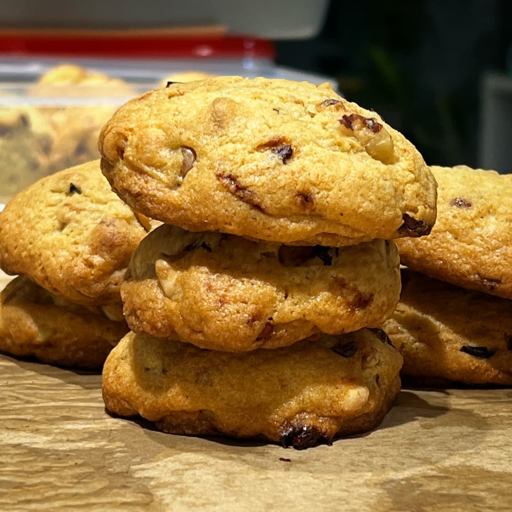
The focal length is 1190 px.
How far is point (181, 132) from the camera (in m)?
0.26
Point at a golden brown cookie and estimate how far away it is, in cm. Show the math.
Location: (268, 164)
Edges: (102, 138), (434, 189)
Apparent size = √((434 − 102)² + (189 − 138)²) = 336 px
True size ≈ 7.2 cm
Distance from the camera = focal length × true size / apparent size = 1190 × 7.2 / 336 = 25.5 cm
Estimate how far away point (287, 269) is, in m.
0.26
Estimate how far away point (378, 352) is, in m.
0.28
